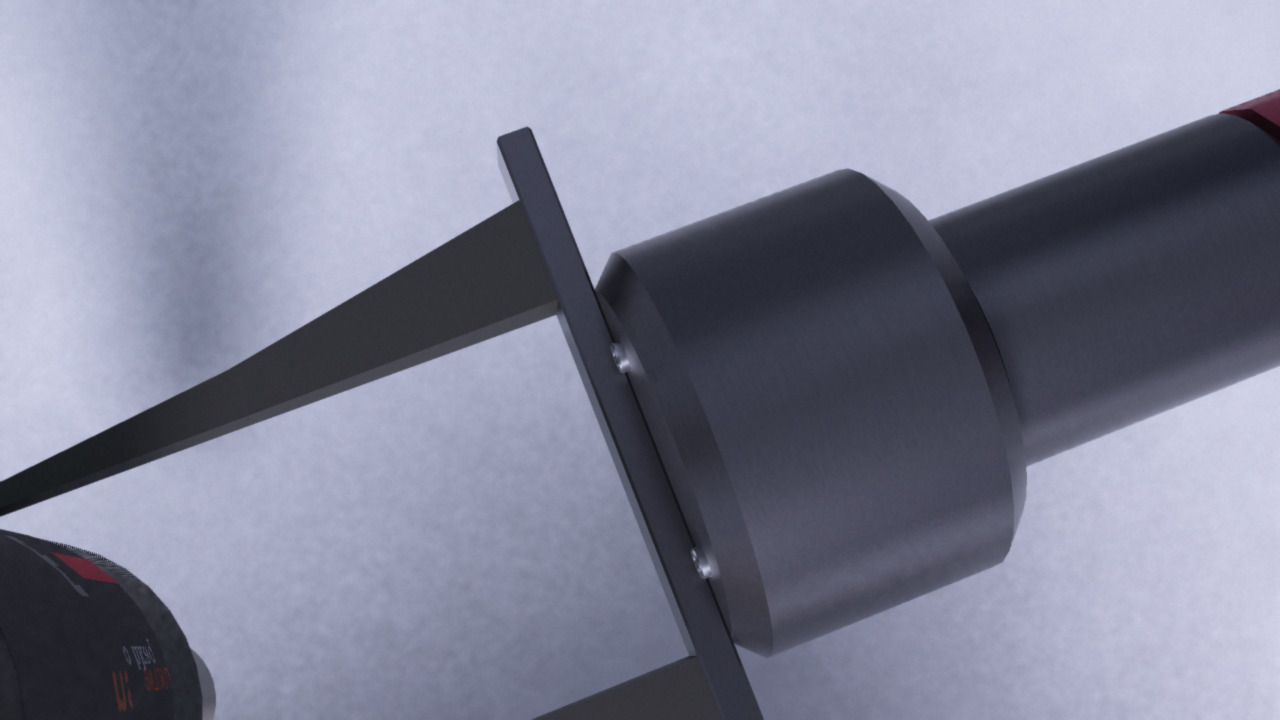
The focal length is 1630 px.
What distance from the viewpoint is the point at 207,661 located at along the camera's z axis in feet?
1.407

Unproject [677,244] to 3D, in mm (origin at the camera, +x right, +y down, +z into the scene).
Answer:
(6, -18, 250)

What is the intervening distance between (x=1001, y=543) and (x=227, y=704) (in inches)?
9.85

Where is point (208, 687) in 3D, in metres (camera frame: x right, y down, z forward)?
(-0.094, 0.072, 0.357)

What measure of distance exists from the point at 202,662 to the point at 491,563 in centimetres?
9.1

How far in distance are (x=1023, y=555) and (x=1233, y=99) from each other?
0.137 m

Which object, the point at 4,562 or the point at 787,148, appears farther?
the point at 787,148

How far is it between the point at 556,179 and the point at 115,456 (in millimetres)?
207

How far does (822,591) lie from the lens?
0.240 metres

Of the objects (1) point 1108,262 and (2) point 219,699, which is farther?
(2) point 219,699

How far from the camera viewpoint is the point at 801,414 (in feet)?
0.756

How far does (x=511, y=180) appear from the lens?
0.263 m

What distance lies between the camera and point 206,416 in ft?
0.836

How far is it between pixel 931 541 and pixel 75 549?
0.135m

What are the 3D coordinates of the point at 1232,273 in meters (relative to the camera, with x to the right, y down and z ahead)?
(0.092, -0.013, 0.253)

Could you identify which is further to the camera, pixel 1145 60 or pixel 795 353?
pixel 1145 60

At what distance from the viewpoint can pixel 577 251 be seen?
0.855 feet

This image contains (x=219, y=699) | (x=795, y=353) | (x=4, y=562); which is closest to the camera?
(x=4, y=562)

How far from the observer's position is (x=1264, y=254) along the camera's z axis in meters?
0.253

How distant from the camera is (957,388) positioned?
23.3 centimetres

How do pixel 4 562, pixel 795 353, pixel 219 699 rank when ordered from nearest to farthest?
pixel 4 562 → pixel 795 353 → pixel 219 699

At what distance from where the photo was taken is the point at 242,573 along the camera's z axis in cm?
43.1

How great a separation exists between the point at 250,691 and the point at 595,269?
0.144 metres
